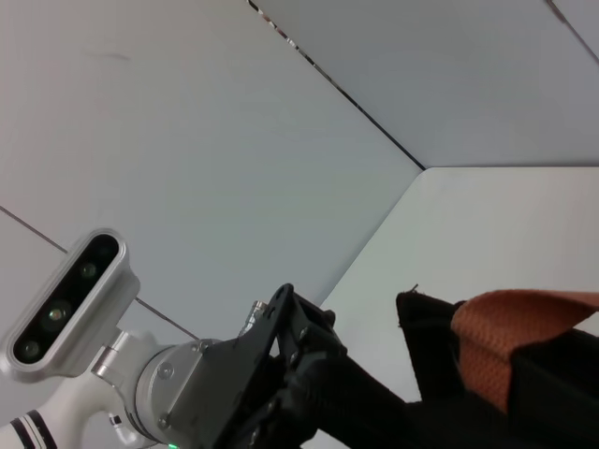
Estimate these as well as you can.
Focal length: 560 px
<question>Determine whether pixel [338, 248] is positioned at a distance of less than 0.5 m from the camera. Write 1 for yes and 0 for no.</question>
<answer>0</answer>
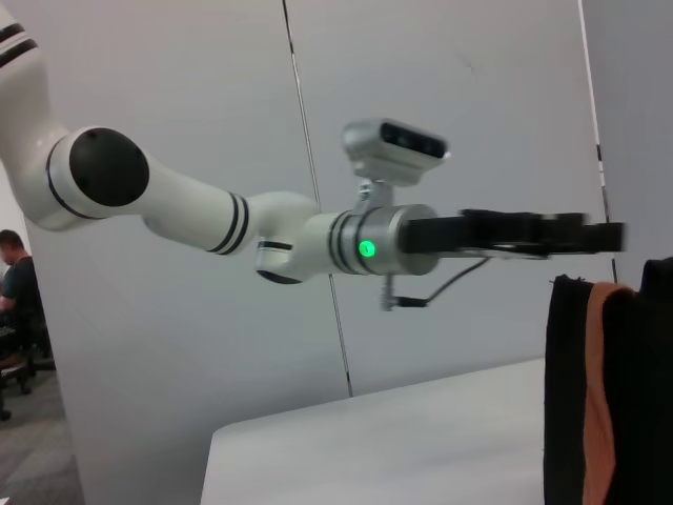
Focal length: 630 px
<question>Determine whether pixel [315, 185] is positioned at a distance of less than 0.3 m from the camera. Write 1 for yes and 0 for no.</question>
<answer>0</answer>
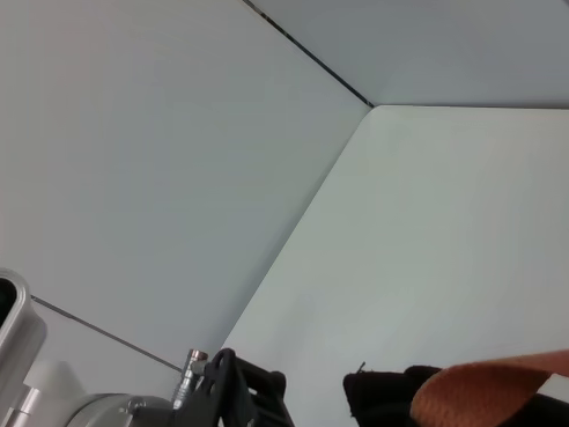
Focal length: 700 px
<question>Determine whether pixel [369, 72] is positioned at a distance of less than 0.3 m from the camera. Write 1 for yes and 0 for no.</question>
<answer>0</answer>
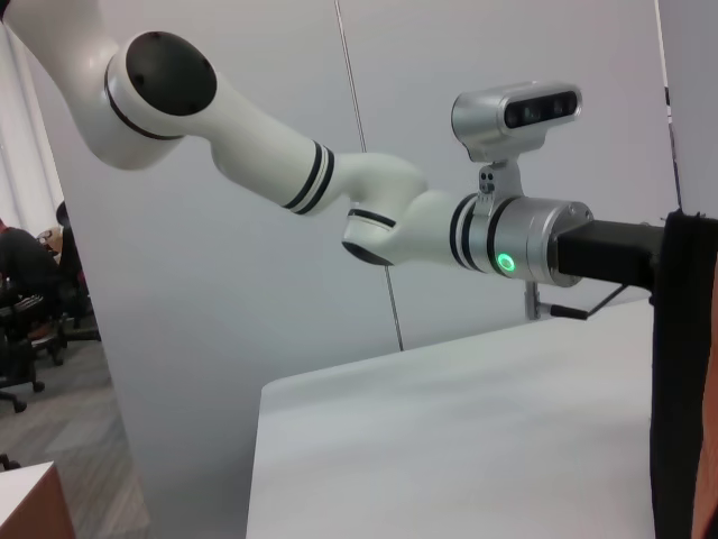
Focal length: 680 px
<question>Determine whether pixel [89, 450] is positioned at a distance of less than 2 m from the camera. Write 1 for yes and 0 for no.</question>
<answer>0</answer>
